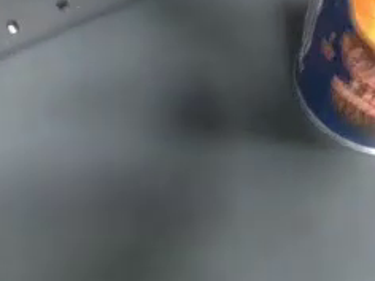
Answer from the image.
<question>Tell me which of point (352,34) and point (306,191) is more distant from the lens.</question>
<answer>Point (306,191).</answer>
<question>Tell me the distance between the camera and point (271,24). (in mm)</question>
<answer>233 millimetres.</answer>
<question>Looking at this photo, what's the depth of point (191,140)? (in mm)</question>
<answer>213 millimetres.</answer>
<question>What's the distance from my viewpoint to point (161,12)? (in mm)</question>
<answer>241 millimetres.</answer>
<question>What is the distance between the camera and point (310,152)? (in mm)</question>
<answer>208 millimetres.</answer>
<question>dist point (191,140) to point (161,12)? (in mm)</question>
<answer>68 millimetres.</answer>
<question>Camera distance of point (197,180)? (in mm)</question>
<answer>206 millimetres.</answer>
